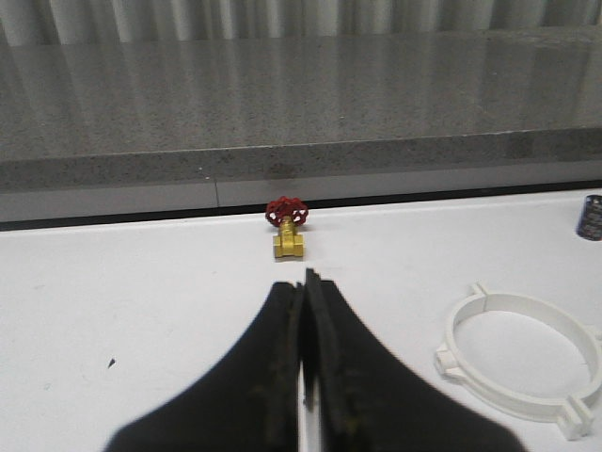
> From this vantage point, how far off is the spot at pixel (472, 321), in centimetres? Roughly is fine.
Approximately 43cm
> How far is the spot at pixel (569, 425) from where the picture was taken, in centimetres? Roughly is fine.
Approximately 33cm
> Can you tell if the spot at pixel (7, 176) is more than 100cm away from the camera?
Nope
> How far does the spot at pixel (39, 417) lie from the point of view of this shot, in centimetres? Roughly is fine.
Approximately 36cm
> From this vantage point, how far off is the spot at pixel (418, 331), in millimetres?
Approximately 424mm
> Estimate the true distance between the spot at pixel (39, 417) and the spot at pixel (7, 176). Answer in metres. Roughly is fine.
Approximately 0.31m
